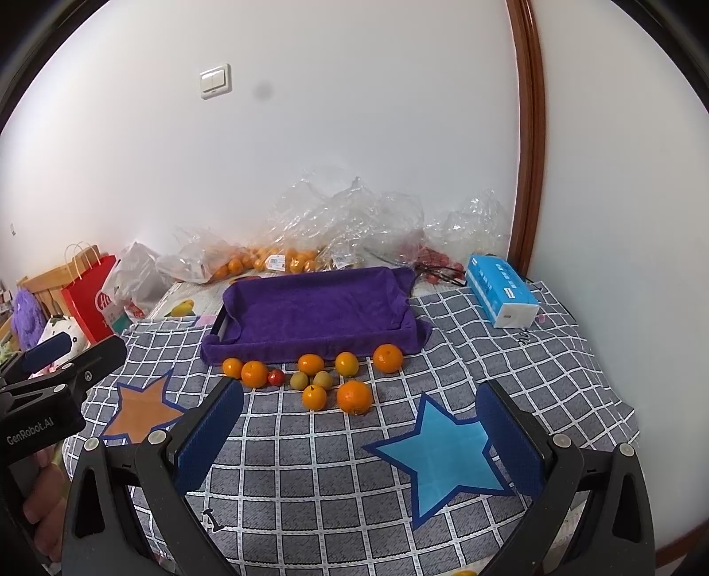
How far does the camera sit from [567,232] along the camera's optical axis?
0.487 metres

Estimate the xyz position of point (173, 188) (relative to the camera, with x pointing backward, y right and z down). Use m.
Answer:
(-0.592, -0.530, -0.321)

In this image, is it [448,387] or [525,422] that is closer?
[525,422]

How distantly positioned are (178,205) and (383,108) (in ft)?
2.009

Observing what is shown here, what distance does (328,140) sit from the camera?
0.562m

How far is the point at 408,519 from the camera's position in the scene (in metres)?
0.206

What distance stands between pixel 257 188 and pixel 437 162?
455 millimetres

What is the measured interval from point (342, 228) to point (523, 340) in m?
0.432

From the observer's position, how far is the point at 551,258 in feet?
1.850

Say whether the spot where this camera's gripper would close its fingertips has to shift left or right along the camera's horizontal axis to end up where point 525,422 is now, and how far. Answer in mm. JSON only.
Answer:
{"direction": "right", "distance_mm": 55}

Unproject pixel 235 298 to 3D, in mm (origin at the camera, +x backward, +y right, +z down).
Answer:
(-496, -245, -7)

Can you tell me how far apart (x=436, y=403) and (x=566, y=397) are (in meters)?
0.196

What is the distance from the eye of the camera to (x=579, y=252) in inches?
17.91

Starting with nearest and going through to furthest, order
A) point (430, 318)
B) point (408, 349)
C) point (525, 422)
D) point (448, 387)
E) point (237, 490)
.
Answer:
point (525, 422), point (237, 490), point (448, 387), point (408, 349), point (430, 318)

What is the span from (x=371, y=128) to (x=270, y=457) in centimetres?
66.3

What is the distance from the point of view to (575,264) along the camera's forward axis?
1.553 ft

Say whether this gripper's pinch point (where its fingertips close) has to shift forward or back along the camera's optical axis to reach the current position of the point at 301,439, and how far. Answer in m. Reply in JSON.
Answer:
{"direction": "forward", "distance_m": 0.155}

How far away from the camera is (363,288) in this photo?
547 mm

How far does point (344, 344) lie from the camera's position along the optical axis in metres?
0.389

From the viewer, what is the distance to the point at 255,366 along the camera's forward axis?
354 mm

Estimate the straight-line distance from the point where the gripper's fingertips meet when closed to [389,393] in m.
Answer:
0.233

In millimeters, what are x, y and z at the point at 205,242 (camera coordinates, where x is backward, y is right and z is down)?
(-527, -343, -133)

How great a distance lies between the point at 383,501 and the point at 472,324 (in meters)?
0.311

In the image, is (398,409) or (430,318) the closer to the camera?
(398,409)

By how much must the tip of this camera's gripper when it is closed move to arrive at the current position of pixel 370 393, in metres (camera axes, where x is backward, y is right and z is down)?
(-0.191, 0.012, 0.075)

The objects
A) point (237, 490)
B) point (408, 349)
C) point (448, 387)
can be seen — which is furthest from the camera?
point (408, 349)
